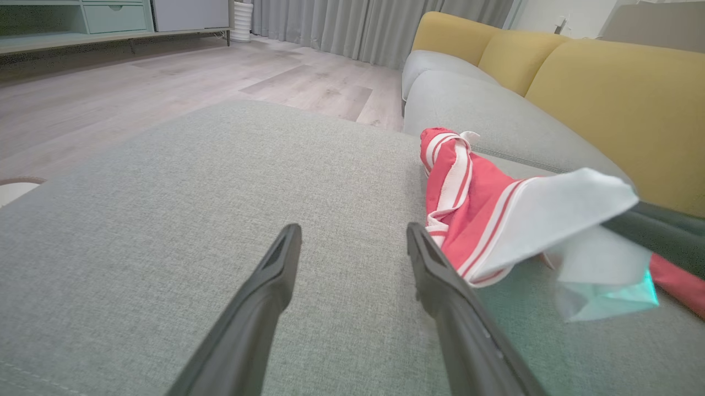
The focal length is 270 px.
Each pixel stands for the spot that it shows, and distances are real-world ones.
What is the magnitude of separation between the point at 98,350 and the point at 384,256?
0.631 ft

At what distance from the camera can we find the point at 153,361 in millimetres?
148

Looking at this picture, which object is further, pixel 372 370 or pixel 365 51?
pixel 365 51

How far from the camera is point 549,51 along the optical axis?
54.17 inches

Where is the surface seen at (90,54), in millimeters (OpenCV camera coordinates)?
(-1702, -1008, 1628)

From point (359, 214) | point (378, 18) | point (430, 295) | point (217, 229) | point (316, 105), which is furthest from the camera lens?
point (378, 18)

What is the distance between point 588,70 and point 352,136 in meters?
1.20

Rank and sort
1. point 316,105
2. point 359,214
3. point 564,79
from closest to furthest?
point 359,214 < point 564,79 < point 316,105

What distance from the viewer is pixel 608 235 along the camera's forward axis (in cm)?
9.6

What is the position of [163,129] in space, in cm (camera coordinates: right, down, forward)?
(-24.7, -10.5, 34.2)

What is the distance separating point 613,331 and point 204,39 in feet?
11.29

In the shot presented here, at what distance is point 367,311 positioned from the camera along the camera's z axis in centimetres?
18.5

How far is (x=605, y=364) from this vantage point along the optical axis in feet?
0.60

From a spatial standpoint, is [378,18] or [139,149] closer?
[139,149]

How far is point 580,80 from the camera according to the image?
1048 mm

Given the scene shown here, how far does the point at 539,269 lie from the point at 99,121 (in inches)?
57.62

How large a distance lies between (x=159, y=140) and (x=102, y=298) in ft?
0.71

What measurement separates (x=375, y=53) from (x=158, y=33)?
7.933 feet

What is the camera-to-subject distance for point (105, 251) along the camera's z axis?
185 millimetres

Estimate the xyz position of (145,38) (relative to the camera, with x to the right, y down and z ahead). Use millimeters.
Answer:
(-1685, -1393, 2074)

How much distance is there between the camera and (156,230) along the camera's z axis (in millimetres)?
203

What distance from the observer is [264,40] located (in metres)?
3.29
